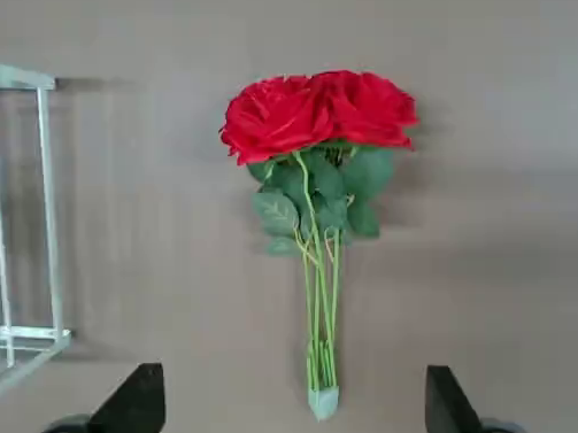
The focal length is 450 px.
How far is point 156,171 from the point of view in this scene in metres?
0.521

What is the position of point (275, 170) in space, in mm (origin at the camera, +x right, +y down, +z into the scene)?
(-14, -47, 463)

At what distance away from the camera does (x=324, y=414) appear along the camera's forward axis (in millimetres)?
524

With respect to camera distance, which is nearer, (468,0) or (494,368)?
(468,0)

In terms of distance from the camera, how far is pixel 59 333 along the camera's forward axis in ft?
1.804

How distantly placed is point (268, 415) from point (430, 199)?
32.9 cm

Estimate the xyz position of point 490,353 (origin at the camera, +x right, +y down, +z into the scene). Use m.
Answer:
(0.236, 0.161, 0.503)

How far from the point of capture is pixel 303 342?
20.89 inches

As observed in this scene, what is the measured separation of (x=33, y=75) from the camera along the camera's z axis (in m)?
0.481

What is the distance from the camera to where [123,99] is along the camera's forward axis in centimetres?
51.3

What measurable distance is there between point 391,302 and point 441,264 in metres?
0.073

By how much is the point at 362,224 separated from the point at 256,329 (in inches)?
7.71

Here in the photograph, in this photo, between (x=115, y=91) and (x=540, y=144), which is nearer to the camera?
(x=540, y=144)

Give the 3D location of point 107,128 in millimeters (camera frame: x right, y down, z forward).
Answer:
(-204, -100, 520)

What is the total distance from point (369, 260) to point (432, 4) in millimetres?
282

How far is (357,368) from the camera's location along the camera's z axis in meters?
0.526

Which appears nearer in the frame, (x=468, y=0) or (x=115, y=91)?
(x=468, y=0)

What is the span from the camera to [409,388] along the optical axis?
0.522 meters

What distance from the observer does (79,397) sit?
57.6cm

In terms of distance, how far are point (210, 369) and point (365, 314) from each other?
0.202 meters

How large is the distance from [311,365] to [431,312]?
153mm
